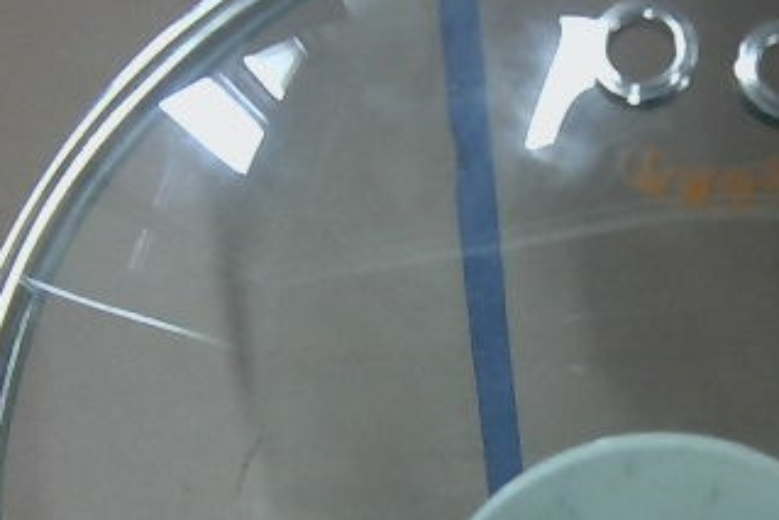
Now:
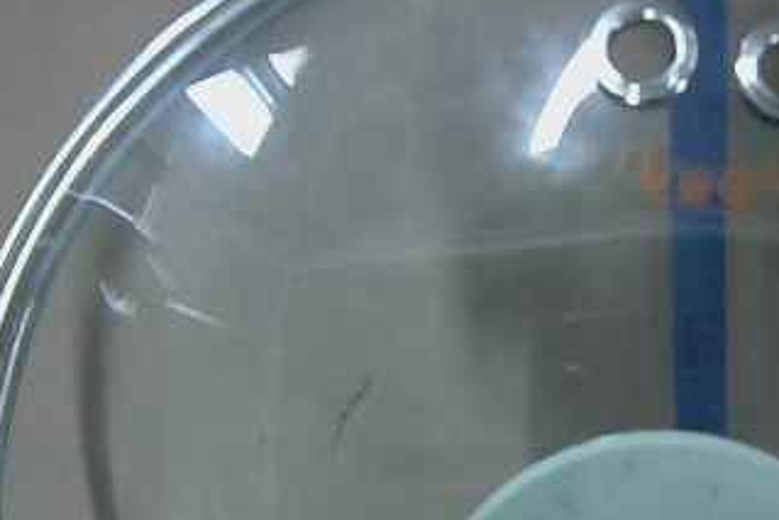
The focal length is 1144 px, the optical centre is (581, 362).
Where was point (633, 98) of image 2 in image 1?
moved
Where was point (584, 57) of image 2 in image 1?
moved
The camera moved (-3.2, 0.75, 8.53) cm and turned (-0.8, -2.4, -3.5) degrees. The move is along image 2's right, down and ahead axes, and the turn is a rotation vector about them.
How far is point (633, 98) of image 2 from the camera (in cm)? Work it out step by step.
In image 1: it moved, so can't triangulate
Estimated depth ≈ 20.9 cm
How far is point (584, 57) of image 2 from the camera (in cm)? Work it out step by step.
In image 1: it moved, so can't triangulate
Estimated depth ≈ 20.7 cm
